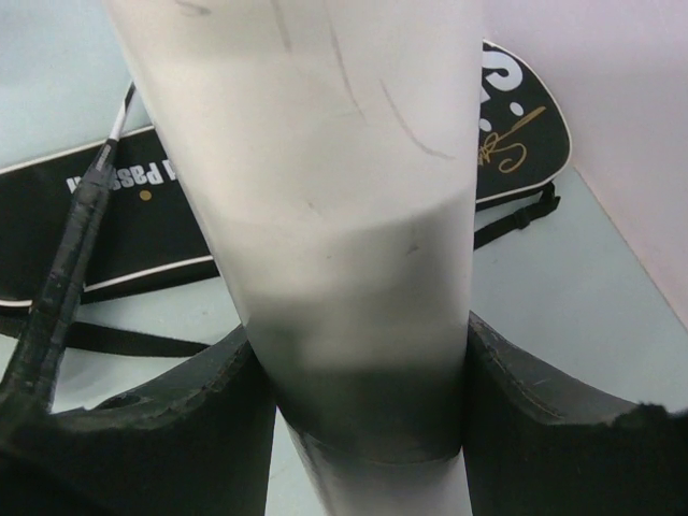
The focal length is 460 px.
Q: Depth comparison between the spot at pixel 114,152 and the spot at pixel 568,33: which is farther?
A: the spot at pixel 568,33
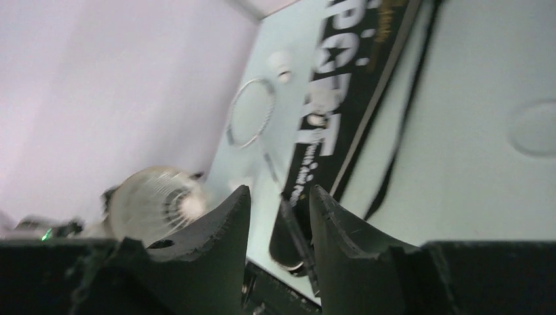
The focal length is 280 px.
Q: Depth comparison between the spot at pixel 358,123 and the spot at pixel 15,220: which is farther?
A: the spot at pixel 15,220
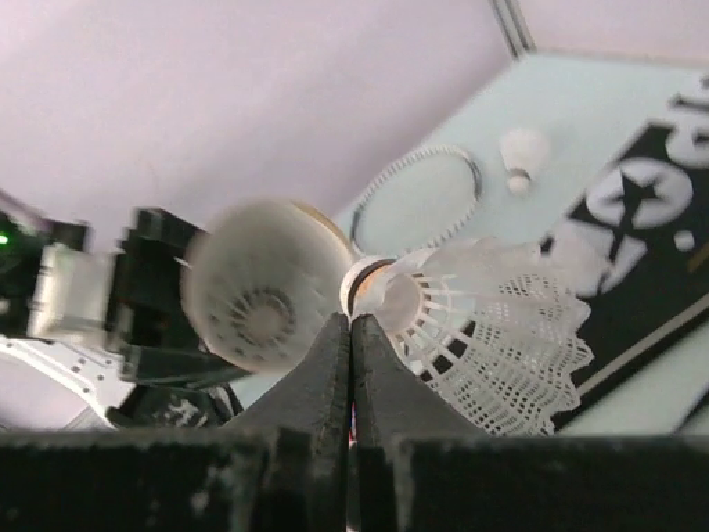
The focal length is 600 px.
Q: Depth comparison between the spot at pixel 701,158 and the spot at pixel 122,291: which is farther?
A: the spot at pixel 701,158
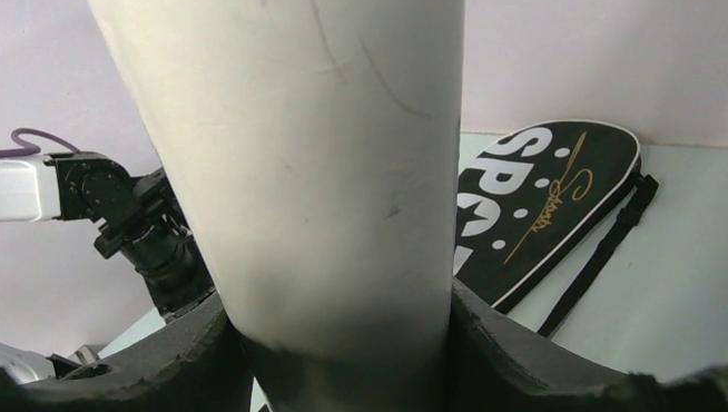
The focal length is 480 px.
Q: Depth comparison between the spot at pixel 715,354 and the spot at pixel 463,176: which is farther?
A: the spot at pixel 463,176
